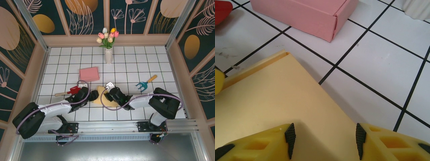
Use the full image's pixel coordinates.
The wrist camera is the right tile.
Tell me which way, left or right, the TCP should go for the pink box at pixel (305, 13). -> Left, I think.
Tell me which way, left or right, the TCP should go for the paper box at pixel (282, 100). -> Left, I think.
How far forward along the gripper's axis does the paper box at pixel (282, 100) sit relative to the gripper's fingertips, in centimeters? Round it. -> 2 cm.
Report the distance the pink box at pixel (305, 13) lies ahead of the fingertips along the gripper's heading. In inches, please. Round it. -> That'd be 5 in.
